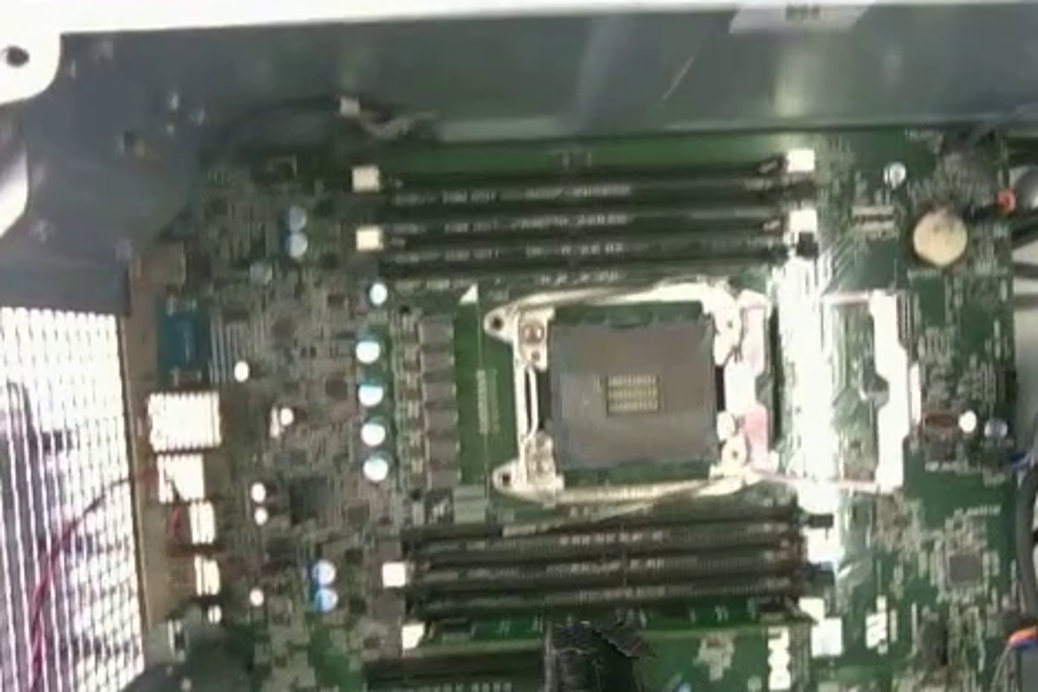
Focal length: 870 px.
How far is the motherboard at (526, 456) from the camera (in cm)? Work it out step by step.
Physical size: about 30.2 cm
Edge pixels: (147, 456), (1014, 456)
Size in pixels = 1014 - 147 = 867 px
Depth = focal length * physical size / size in pixels = 870 * 30.2 / 867 = 30.3 cm
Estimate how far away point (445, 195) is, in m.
0.304
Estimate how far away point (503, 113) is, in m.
0.278
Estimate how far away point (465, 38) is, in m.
0.212
